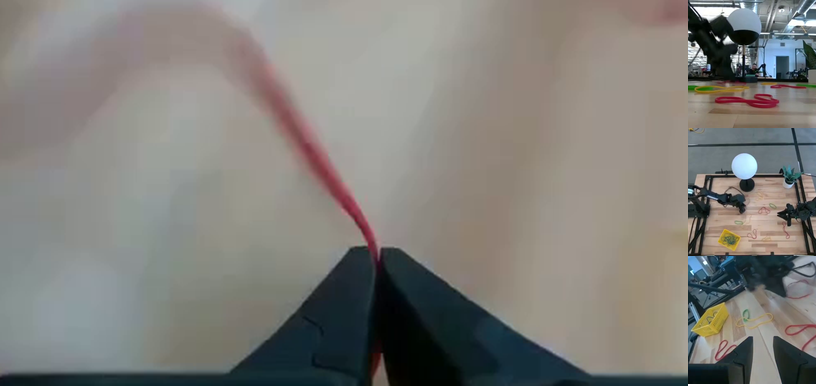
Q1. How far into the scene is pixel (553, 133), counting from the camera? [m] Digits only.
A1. 0.155

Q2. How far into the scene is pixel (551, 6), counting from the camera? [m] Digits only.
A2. 0.169

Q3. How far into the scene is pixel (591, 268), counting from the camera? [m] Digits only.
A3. 0.146

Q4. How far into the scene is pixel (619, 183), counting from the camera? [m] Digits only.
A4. 0.156

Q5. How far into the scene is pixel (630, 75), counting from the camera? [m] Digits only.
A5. 0.169

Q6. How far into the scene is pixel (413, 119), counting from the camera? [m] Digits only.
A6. 0.145

